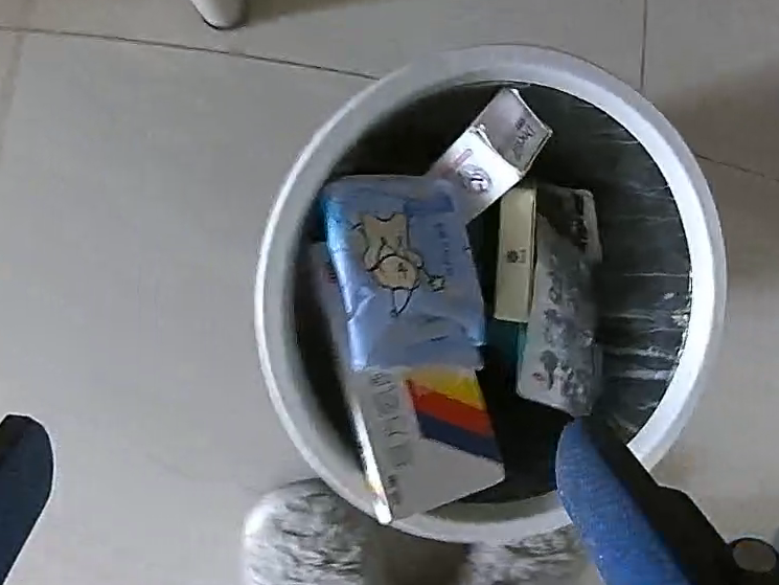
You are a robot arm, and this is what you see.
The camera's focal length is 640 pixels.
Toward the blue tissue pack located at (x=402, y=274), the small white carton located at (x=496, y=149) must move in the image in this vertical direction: down.
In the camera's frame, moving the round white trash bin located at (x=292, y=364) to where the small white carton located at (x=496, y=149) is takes 3.7 inches to the right, 3.9 inches up and 0.1 inches back.
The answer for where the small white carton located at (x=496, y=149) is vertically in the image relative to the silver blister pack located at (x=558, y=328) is up.
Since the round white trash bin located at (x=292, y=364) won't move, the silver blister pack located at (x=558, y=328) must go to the left in the image to meet it.
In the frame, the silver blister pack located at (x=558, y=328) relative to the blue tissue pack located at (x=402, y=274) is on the right.
